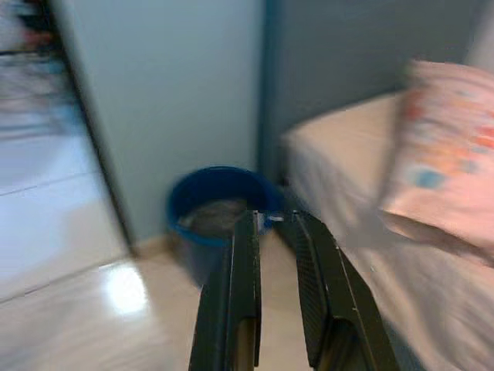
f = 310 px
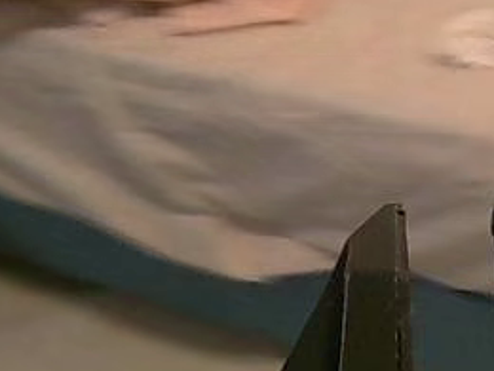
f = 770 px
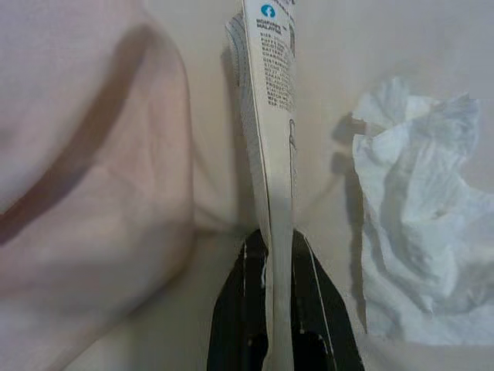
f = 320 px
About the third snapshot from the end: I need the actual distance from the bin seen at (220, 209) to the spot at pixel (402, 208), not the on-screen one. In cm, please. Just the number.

54.5

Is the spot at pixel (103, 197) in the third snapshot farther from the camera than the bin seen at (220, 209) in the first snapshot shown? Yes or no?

No.

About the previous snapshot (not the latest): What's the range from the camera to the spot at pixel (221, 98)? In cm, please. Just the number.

65.4

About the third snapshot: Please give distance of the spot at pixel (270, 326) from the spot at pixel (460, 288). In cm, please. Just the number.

5.6

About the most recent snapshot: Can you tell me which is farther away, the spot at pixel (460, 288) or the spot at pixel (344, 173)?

spot at pixel (344, 173)

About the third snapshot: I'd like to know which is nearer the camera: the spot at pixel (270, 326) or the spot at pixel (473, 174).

spot at pixel (270, 326)

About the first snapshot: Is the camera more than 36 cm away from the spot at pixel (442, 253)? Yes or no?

Yes.

